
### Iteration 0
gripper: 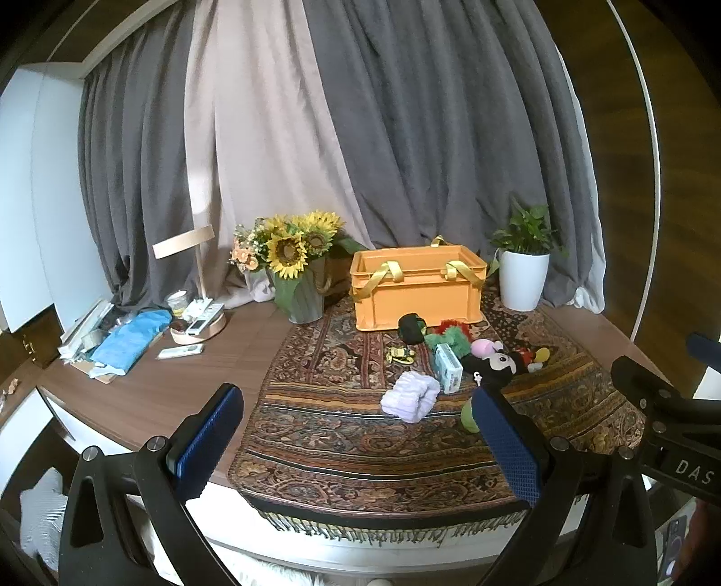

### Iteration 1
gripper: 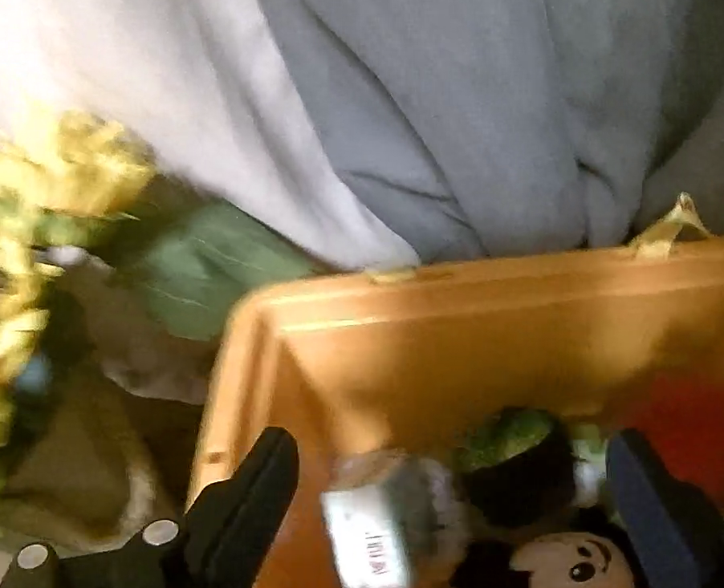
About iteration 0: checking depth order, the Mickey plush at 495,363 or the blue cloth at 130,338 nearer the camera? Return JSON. {"answer": "Mickey plush"}
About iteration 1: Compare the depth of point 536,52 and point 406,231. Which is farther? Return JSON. {"answer": "point 406,231"}
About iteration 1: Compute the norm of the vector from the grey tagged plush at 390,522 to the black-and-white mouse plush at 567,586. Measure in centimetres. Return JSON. {"answer_cm": 9}
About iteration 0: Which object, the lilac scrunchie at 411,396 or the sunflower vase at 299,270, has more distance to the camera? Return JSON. {"answer": "sunflower vase"}
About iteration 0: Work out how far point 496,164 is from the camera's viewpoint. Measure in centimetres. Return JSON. {"answer_cm": 61}
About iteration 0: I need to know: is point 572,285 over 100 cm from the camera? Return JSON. {"answer": false}
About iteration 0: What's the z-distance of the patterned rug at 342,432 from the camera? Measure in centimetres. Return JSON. {"answer_cm": 37}
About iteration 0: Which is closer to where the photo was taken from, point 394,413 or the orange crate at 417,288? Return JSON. {"answer": "point 394,413"}
